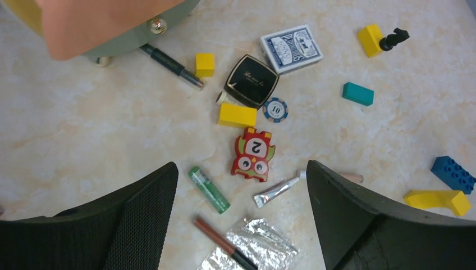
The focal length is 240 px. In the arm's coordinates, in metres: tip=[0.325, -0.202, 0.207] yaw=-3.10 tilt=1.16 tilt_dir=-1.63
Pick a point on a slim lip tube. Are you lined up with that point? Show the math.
Slim lip tube: pixel (158, 54)
Where the gripper would land if lowered straight down: (212, 186)
Error right in the image: about -0.084 m
Error up in the image: about 0.178 m
Image right, in the arm's axes = (cos(yaw), sin(yaw)) = (cos(-3.10), sin(-3.10)) = (-0.999, -0.042)
Image up, in the arm's axes = (-sin(yaw), cos(yaw)) = (0.042, -0.999)
Move = error right * image right + error up * image up = -0.084 * (-0.999, -0.042) + 0.178 * (0.042, -0.999) = (0.091, -0.174) m
Target = tip + move = (0.325, -0.202) + (0.091, -0.174) = (0.416, -0.376) m
Length of the move = sqrt(0.091^2 + (-0.174)^2) = 0.196 m
Lined up (within 0.02 m)? 0.196 >= 0.02, so no
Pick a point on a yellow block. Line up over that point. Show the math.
Yellow block: pixel (237, 116)
Where the gripper would land if lowered straight down: (212, 186)
Error right in the image: about 0.028 m
Error up in the image: about 0.093 m
Image right, in the arm's axes = (cos(yaw), sin(yaw)) = (cos(-3.10), sin(-3.10)) = (-0.999, -0.042)
Image up, in the arm's axes = (-sin(yaw), cos(yaw)) = (0.042, -0.999)
Move = error right * image right + error up * image up = 0.028 * (-0.999, -0.042) + 0.093 * (0.042, -0.999) = (-0.024, -0.094) m
Target = tip + move = (0.325, -0.202) + (-0.024, -0.094) = (0.301, -0.296) m
Length of the move = sqrt((-0.024)^2 + (-0.094)^2) = 0.097 m
Already lined up (within 0.02 m)? 0.097 >= 0.02, so no
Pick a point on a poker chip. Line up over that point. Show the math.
Poker chip: pixel (275, 107)
Where the gripper would land if lowered straight down: (212, 186)
Error right in the image: about 0.092 m
Error up in the image: about 0.120 m
Image right, in the arm's axes = (cos(yaw), sin(yaw)) = (cos(-3.10), sin(-3.10)) = (-0.999, -0.042)
Image up, in the arm's axes = (-sin(yaw), cos(yaw)) = (0.042, -0.999)
Move = error right * image right + error up * image up = 0.092 * (-0.999, -0.042) + 0.120 * (0.042, -0.999) = (-0.087, -0.124) m
Target = tip + move = (0.325, -0.202) + (-0.087, -0.124) = (0.238, -0.326) m
Length of the move = sqrt((-0.087)^2 + (-0.124)^2) = 0.151 m
Already lined up (within 0.02 m)? 0.151 >= 0.02, so no
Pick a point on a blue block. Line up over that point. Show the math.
Blue block: pixel (447, 169)
Where the gripper would land if lowered straight down: (212, 186)
Error right in the image: about 0.382 m
Error up in the image: about 0.033 m
Image right, in the arm's axes = (cos(yaw), sin(yaw)) = (cos(-3.10), sin(-3.10)) = (-0.999, -0.042)
Image up, in the arm's axes = (-sin(yaw), cos(yaw)) = (0.042, -0.999)
Move = error right * image right + error up * image up = 0.382 * (-0.999, -0.042) + 0.033 * (0.042, -0.999) = (-0.380, -0.049) m
Target = tip + move = (0.325, -0.202) + (-0.380, -0.049) = (-0.055, -0.251) m
Length of the move = sqrt((-0.380)^2 + (-0.049)^2) = 0.383 m
Already lined up (within 0.02 m)? 0.383 >= 0.02, so no
